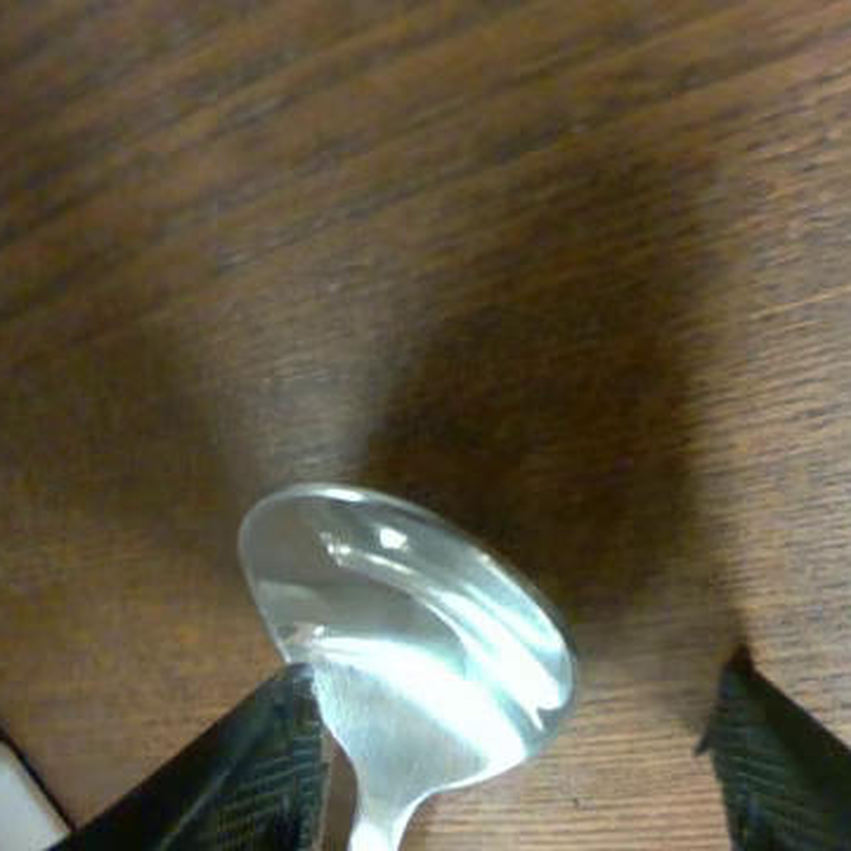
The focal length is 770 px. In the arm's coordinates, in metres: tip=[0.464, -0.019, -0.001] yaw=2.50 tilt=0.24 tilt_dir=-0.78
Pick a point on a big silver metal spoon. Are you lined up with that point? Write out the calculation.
Big silver metal spoon: pixel (429, 639)
Spot straight below the gripper: (519, 681)
Offset right in the image ≈ -0.012 m
Offset up in the image ≈ 0.005 m
Image right, in the arm's axes = (cos(yaw), sin(yaw)) = (cos(2.50), sin(2.50)) = (-0.801, 0.598)
Image up, in the arm's axes = (-sin(yaw), cos(yaw)) = (-0.598, -0.801)
Move = offset right * image right + offset up * image up = -0.012 * (-0.801, 0.598) + 0.005 * (-0.598, -0.801) = (0.007, -0.011) m
Target = tip + move = (0.464, -0.019) + (0.007, -0.011) = (0.471, -0.030) m
Distance to move = sqrt(0.007^2 + (-0.011)^2) = 0.013 m
Lined up (within 0.02 m)? 0.013 < 0.02, so yes
